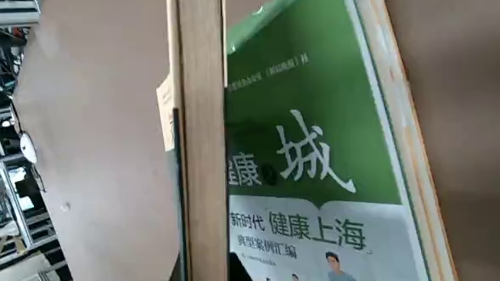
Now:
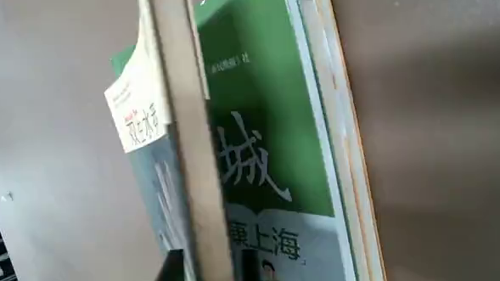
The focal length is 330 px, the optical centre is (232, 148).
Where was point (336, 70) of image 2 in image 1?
[393, 64]
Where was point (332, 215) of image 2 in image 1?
[398, 203]
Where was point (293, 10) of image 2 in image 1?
[351, 7]
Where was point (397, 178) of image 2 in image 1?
[462, 166]
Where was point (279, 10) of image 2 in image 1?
[337, 11]
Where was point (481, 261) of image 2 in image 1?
out of view
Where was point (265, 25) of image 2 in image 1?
[323, 26]
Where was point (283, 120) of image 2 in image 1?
[343, 115]
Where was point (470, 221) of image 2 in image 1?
out of view
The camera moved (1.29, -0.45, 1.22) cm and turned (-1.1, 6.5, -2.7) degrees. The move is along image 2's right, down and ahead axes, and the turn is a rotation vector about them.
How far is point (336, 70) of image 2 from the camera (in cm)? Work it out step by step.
Same point in image 1: (393, 64)
Lens distortion: small
With the camera's turn undone = (393, 64) rotated by (1.1, -6.5, 2.7) degrees = (353, 68)
Disparity in x = 353 - 336 = 17 px
Pixels from centre = 353 - 232 = 121 px
Depth = (focal length * move right - pixels from centre * move ahead) / disparity = (330 * 1.29 - 121 * 1.22) / 17 = (425.7 - 147.62) / 17 = 278.08 / 17 = 16.4 cm
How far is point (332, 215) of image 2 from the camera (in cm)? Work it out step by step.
Same point in image 1: (398, 203)
Lens distortion: small
With the camera's turn undone = (398, 203) rotated by (1.1, -6.5, 2.7) degrees = (351, 201)
Disparity in x = 351 - 332 = 19 px
Pixels from centre = 351 - 232 = 119 px
Depth = (focal length * move right - pixels from centre * move ahead) / disparity = (330 * 1.29 - 119 * 1.22) / 19 = (425.7 - 145.18) / 19 = 280.52 / 19 = 14.8 cm
